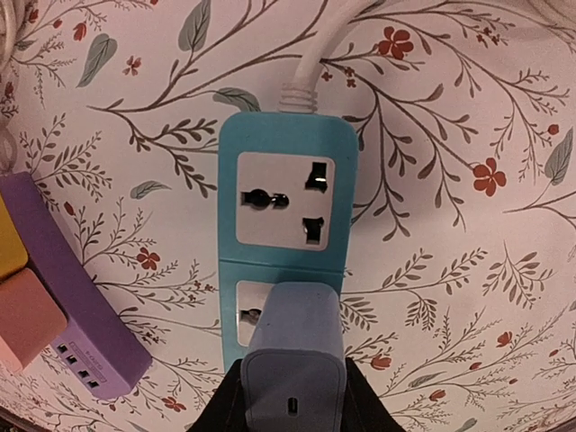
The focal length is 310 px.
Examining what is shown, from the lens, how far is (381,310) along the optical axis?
14.9 cm

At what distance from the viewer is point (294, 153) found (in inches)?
4.01

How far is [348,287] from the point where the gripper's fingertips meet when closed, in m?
0.063

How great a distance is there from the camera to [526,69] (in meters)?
0.108

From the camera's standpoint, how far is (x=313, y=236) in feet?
0.356

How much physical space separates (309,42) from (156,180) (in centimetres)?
9.7

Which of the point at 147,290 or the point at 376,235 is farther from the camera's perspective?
the point at 147,290

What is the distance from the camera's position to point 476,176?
126 mm

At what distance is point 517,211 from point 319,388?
13.1 cm

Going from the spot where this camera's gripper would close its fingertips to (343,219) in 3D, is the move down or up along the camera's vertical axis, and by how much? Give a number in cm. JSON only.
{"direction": "up", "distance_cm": 5.1}

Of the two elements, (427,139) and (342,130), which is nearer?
(342,130)

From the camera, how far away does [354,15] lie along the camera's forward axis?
11.3 centimetres

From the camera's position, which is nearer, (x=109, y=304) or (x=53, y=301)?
(x=53, y=301)

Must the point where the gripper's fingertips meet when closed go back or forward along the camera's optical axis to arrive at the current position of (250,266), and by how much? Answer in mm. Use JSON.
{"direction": "forward", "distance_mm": 22}

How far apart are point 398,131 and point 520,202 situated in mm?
76

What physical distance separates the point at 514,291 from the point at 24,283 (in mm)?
269

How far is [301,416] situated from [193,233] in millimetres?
102

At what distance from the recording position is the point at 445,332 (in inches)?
5.87

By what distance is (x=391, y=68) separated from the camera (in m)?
0.118

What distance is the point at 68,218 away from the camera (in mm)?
155

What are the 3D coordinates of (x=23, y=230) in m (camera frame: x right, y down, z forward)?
(-0.153, 0.010, 0.131)

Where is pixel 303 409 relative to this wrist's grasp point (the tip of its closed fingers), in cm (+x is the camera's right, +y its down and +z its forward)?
(0.3, 0.1, -2.0)

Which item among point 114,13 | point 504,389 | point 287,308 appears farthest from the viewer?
point 504,389

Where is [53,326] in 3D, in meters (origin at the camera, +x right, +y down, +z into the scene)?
(-0.128, 0.061, 0.125)

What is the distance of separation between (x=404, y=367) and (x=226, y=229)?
0.437ft

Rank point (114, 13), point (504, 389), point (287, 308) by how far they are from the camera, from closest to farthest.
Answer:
point (287, 308) < point (114, 13) < point (504, 389)

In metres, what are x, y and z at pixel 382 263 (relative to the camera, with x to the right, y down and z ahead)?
(0.045, 0.023, 0.142)
